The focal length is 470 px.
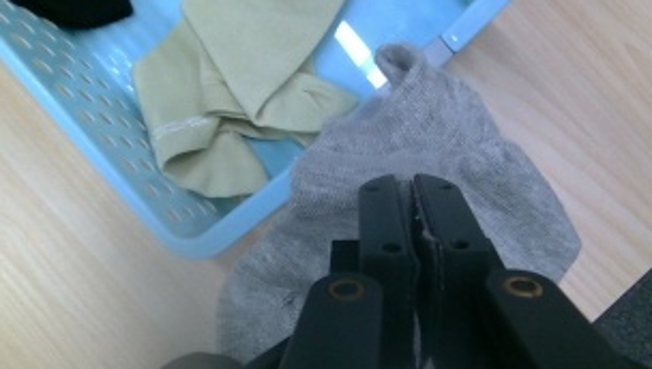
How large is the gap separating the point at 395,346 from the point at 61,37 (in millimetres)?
268

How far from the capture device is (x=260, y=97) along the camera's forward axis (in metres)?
0.259

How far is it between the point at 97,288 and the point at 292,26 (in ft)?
0.638

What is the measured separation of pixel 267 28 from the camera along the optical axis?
0.269m

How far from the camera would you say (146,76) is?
0.273m

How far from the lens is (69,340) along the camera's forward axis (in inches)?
11.55

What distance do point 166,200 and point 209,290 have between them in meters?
0.086

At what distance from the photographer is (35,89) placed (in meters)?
0.205

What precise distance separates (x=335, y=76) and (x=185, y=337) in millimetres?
181

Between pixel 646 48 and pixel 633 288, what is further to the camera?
pixel 633 288

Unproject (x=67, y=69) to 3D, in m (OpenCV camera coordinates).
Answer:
(-0.127, -0.057, 0.241)

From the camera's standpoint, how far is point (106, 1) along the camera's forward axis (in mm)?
279

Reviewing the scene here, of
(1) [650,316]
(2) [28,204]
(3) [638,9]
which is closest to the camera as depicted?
(3) [638,9]

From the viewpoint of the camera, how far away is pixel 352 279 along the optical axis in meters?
0.073

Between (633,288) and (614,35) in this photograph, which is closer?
(614,35)

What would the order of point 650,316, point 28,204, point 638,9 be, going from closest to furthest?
1. point 638,9
2. point 28,204
3. point 650,316

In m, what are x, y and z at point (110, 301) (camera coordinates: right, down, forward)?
(-0.129, 0.071, 0.291)

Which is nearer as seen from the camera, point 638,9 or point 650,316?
point 638,9

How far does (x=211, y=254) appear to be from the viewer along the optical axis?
20.0 centimetres

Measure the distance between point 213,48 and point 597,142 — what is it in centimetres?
23.1

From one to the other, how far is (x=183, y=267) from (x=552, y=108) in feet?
0.790

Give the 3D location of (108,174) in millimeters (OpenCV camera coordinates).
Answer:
(-91, -4, 203)

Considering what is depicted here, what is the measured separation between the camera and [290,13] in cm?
27.0
